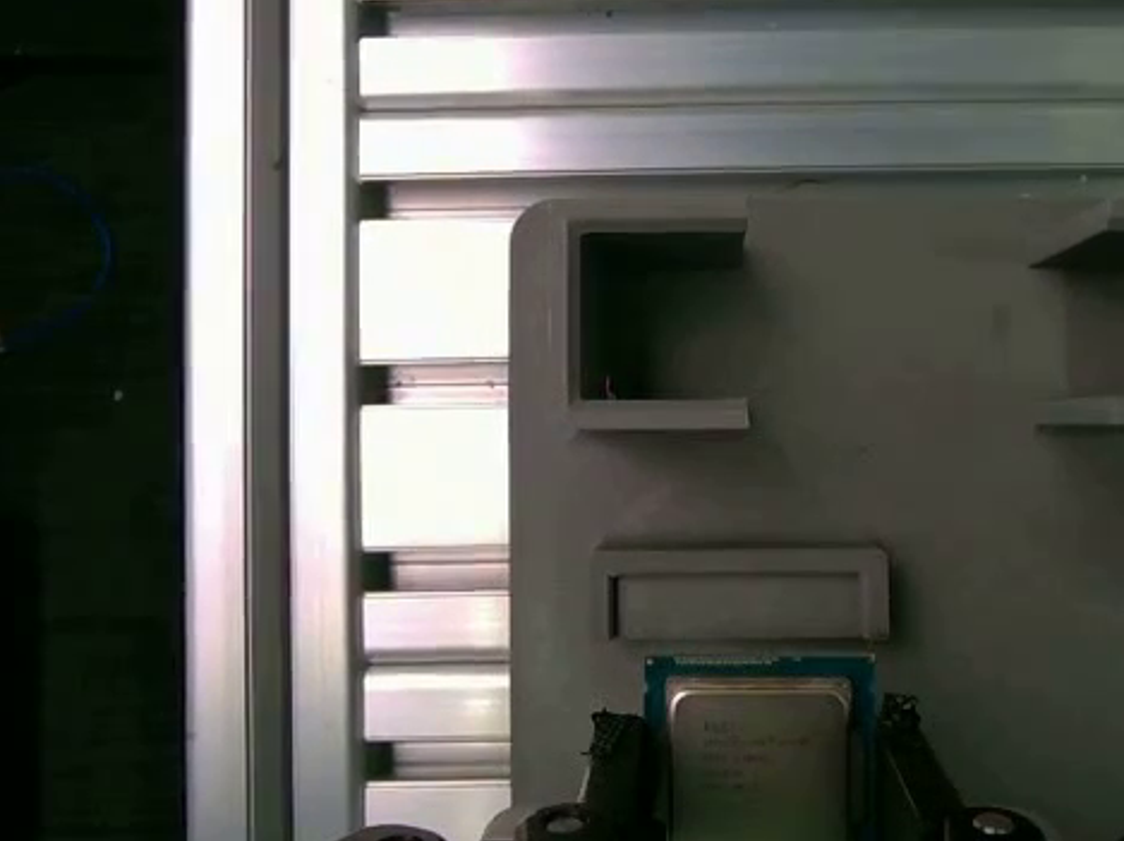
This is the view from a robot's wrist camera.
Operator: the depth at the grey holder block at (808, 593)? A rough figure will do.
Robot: Close to 0.18 m.
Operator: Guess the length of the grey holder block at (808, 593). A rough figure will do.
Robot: close to 0.06 m
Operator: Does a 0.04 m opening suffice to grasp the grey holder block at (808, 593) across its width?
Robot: yes
